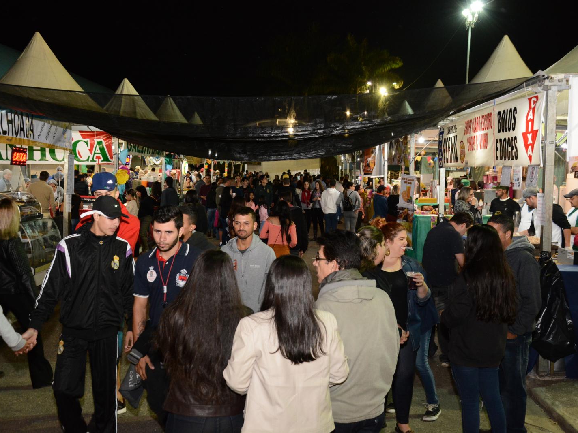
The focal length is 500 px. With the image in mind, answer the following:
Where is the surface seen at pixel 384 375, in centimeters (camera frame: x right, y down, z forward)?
(59, 99, 313)

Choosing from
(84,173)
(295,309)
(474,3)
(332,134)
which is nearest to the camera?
(295,309)

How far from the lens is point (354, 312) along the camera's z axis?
3014mm

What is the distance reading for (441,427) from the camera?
4906 millimetres

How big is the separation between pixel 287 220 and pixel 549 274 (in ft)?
11.7

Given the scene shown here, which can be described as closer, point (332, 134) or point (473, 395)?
point (473, 395)

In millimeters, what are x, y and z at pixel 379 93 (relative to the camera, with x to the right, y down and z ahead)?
(1050, -1428, 5872)

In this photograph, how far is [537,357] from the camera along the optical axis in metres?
5.90

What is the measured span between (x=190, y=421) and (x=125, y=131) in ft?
14.0

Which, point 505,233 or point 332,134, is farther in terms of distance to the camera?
point 332,134

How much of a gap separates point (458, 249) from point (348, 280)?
3517 mm

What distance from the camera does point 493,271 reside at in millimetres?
3777

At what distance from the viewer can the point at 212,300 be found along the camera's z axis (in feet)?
8.99

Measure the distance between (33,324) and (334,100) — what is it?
376 centimetres

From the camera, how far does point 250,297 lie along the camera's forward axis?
4960 millimetres

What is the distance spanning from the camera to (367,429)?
3158 mm

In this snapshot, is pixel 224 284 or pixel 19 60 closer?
pixel 224 284

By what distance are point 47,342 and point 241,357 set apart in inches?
223

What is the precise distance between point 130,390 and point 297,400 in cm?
139

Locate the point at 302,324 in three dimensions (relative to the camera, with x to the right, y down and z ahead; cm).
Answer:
(7, 55, 258)

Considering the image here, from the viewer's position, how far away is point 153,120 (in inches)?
224

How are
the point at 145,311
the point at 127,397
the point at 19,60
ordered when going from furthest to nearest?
the point at 19,60 → the point at 145,311 → the point at 127,397

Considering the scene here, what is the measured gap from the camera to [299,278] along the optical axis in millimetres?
2636
